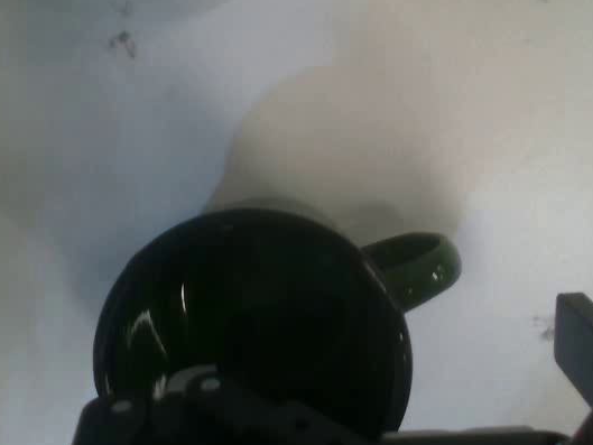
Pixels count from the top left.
(1) For this image, determine the depth of the spot at pixel (359, 188).
Solution: Roughly 26.1 cm from the viewpoint.
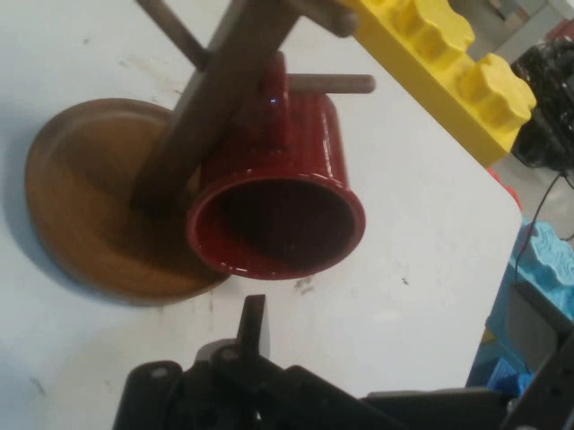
(2) For this image, determine the depth of the spot at pixel (482, 208).
Solution: Roughly 57.9 cm from the viewpoint.
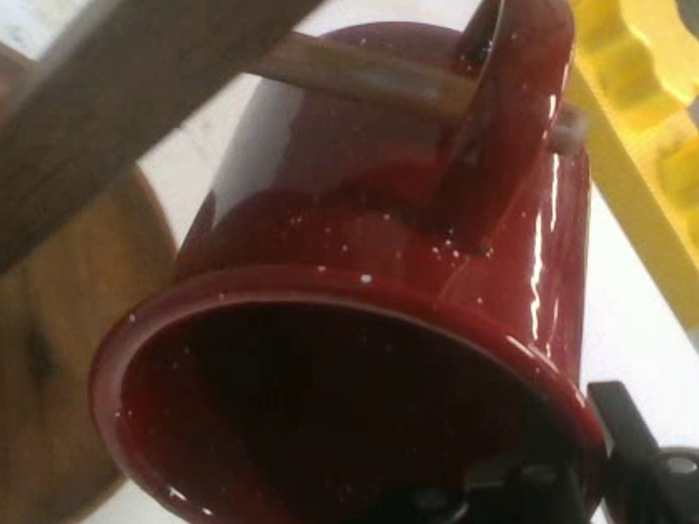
(3) For this image, determine the depth of the spot at pixel (133, 331).
Solution: Roughly 16.3 cm from the viewpoint.
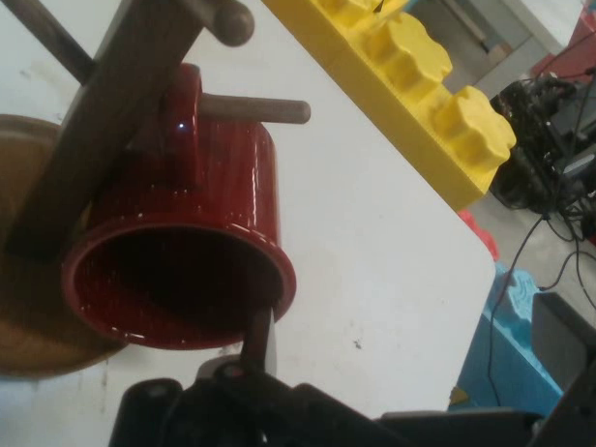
(4) For this image, determine the depth of the spot at pixel (562, 42).
Solution: Roughly 117.6 cm from the viewpoint.
